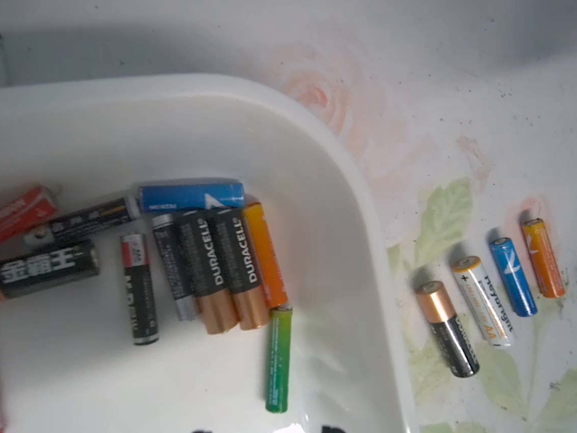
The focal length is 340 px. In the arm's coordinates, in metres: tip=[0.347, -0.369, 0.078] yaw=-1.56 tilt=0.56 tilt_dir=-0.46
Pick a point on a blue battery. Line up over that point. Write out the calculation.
Blue battery: at (501, 246)
Going straight down, the gripper lands at: (232, 363)
Gap right in the image ≈ 0.146 m
Gap up in the image ≈ 0.048 m
Image right, in the arm's axes = (cos(yaw), sin(yaw)) = (cos(-1.56), sin(-1.56)) = (0.011, -1.000)
Image up, in the arm's axes = (-sin(yaw), cos(yaw)) = (1.000, 0.011)
Move = gap right * image right + gap up * image up = 0.146 * (0.011, -1.000) + 0.048 * (1.000, 0.011) = (0.050, -0.145) m
Target = tip + move = (0.347, -0.369) + (0.050, -0.145) = (0.397, -0.514) m
Distance to move = sqrt(0.050^2 + (-0.145)^2) = 0.153 m
Lined up before moving (within 0.02 m)? 0.153 >= 0.02, so no
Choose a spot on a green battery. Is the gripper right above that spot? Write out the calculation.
Green battery: at (278, 366)
Going straight down, the gripper lands at: (232, 363)
Gap right in the image ≈ 0.020 m
Gap up in the image ≈ 0.000 m
Image right, in the arm's axes = (cos(yaw), sin(yaw)) = (cos(-1.56), sin(-1.56)) = (0.011, -1.000)
Image up, in the arm's axes = (-sin(yaw), cos(yaw)) = (1.000, 0.011)
Move = gap right * image right + gap up * image up = 0.020 * (0.011, -1.000) + 0.000 * (1.000, 0.011) = (0.000, -0.020) m
Target = tip + move = (0.347, -0.369) + (0.000, -0.020) = (0.347, -0.389) m
Distance to move = sqrt(0.000^2 + (-0.020)^2) = 0.02000 m
Lined up (within 0.02 m)? 0.02000 >= 0.02, so no
